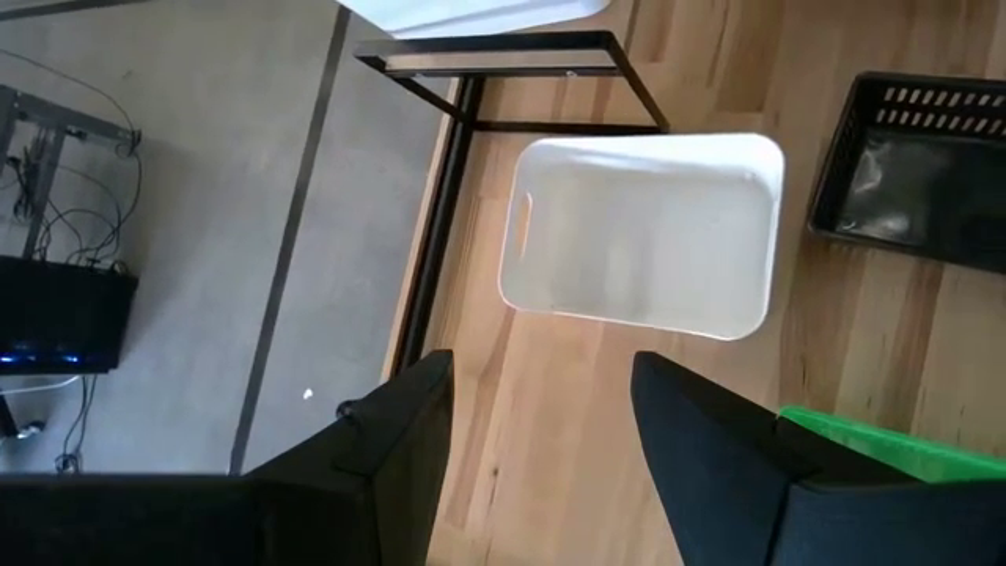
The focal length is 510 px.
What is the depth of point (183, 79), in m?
2.524
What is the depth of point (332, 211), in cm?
190.5
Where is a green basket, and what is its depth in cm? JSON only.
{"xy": [934, 463], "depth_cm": 31.1}
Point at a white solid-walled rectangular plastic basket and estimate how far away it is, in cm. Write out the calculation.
Position in the image: (645, 217)
Opposite edges: (630, 322), (653, 135)
Size in pixels = √((653 − 630)² + (322 − 135)²) = 188 px
Actual size ≈ 15.6 cm
Distance = focal length × actual size ÷ size in pixels = 510 × 15.6 ÷ 188 = 42.3 cm
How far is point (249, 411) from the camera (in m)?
1.971
